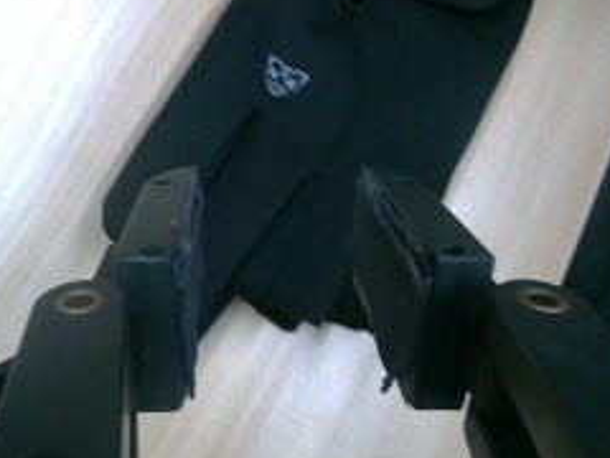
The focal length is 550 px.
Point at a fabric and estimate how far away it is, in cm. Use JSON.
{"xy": [341, 77], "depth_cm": 20.3}
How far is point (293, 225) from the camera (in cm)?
19.0
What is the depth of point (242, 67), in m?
0.199
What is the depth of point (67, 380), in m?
0.061
